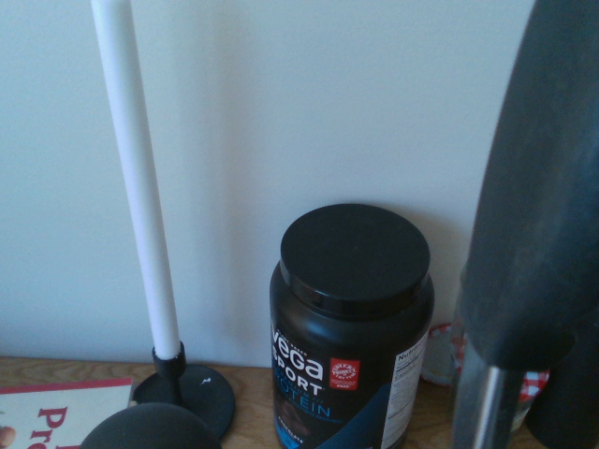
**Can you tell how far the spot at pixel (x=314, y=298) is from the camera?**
38.8 cm

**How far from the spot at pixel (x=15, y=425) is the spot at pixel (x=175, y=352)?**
17.4 cm

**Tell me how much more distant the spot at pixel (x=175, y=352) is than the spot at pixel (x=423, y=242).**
7.1 cm

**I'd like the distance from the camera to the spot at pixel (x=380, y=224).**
43.6 cm

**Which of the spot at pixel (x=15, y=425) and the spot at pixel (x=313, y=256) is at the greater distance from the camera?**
The spot at pixel (x=15, y=425)

